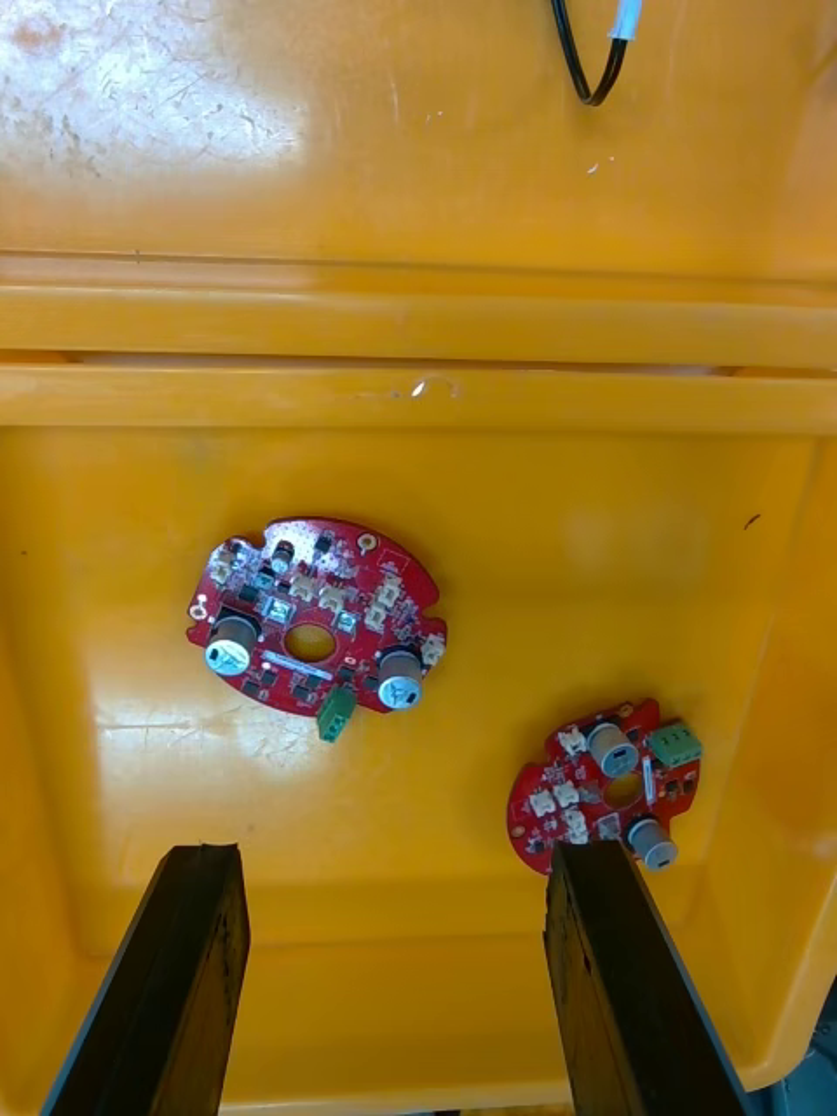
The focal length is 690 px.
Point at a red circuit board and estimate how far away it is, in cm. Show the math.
Position in the image: (367, 595)
Endpoints: (205, 571), (434, 663)
Span in pixels = √((434 - 205)² + (663 - 571)²) = 247 px
Real span ≈ 9.0 cm
Distance from the camera = focal length · real span / span in pixels = 690 · 9.0 / 247 = 25.1 cm
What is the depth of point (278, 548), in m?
0.235
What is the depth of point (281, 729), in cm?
28.0
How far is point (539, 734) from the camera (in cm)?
29.0
